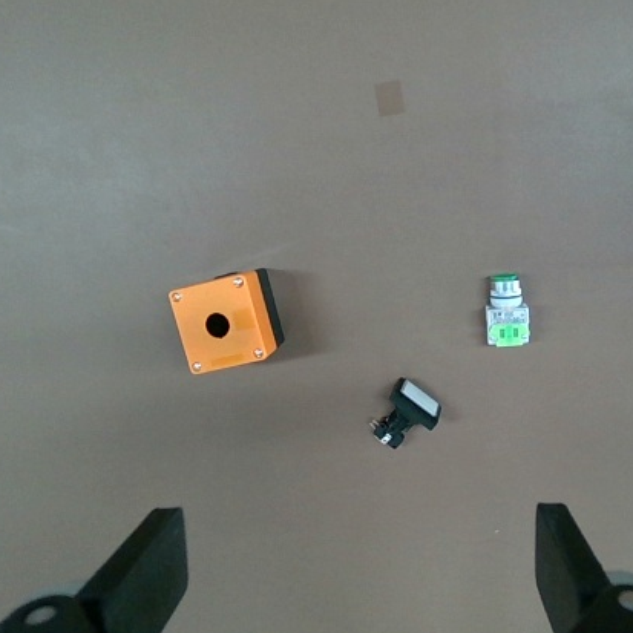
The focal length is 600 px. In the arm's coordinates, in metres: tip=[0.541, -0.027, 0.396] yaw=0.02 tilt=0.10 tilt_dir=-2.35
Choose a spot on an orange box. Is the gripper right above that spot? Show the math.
Orange box: at (224, 314)
Going straight down, the gripper lands at: (423, 291)
Error right in the picture ≈ -0.169 m
Error up in the picture ≈ -0.009 m
Picture right, in the arm's axes = (cos(yaw), sin(yaw)) = (cos(0.02), sin(0.02)) = (1.000, 0.020)
Picture up, in the arm's axes = (-sin(yaw), cos(yaw)) = (-0.020, 1.000)
Move = error right · picture right + error up · picture up = -0.169 · (1.000, 0.020) + (-0.009) · (-0.020, 1.000) = (-0.169, -0.012) m
Target = tip + move = (0.541, -0.027) + (-0.169, -0.012) = (0.372, -0.039) m
Length of the move = √((-0.169)² + (-0.012)²) = 0.169 m
Lined up (within 0.02 m)? 0.169 ≥ 0.02, so no
